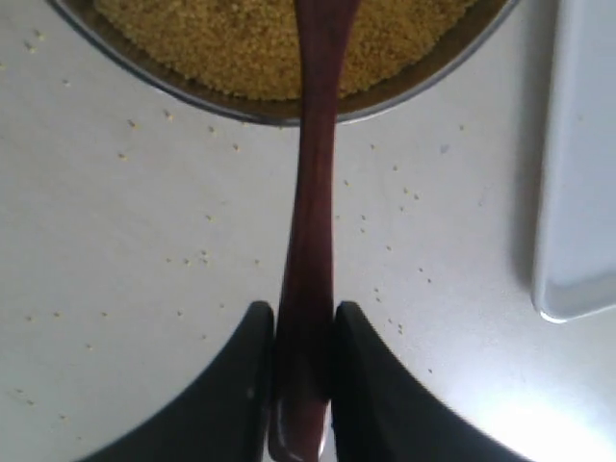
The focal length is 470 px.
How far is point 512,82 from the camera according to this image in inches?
8.60

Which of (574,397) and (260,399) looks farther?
(574,397)

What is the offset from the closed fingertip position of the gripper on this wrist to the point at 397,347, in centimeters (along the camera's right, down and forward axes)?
(5.4, 4.7, 15.5)

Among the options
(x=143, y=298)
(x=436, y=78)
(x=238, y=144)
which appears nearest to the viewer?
(x=436, y=78)

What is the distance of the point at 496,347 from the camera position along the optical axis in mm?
299

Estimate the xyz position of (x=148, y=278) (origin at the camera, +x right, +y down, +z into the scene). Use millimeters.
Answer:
(-70, 30, 213)

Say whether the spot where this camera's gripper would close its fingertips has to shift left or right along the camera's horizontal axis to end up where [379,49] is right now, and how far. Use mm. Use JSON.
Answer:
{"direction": "right", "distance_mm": 22}

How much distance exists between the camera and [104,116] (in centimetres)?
17.8

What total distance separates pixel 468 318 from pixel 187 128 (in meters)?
0.19

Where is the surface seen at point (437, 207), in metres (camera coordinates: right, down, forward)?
(0.066, -0.002, 0.238)

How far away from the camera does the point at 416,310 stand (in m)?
0.27

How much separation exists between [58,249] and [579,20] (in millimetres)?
243

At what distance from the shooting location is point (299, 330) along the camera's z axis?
0.333ft

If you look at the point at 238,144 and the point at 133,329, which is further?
the point at 133,329

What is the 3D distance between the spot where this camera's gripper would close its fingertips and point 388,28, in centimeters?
9.0

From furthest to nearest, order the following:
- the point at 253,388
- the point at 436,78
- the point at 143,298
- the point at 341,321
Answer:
the point at 143,298 → the point at 436,78 → the point at 341,321 → the point at 253,388

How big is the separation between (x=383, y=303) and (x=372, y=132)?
3.86 inches

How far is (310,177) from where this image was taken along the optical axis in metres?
0.10

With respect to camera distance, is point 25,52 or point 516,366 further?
point 516,366

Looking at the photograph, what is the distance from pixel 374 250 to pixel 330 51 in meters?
0.15

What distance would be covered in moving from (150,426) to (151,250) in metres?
0.15

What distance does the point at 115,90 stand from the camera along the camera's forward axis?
0.17 m

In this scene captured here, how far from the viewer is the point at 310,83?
4.02 inches

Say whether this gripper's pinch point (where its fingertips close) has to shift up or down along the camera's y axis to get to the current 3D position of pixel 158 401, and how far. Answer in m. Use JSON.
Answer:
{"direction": "down", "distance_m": 0.066}

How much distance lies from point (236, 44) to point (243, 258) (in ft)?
0.38

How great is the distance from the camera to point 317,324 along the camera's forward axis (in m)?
0.10

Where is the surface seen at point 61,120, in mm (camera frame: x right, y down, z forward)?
(-89, -33, 175)
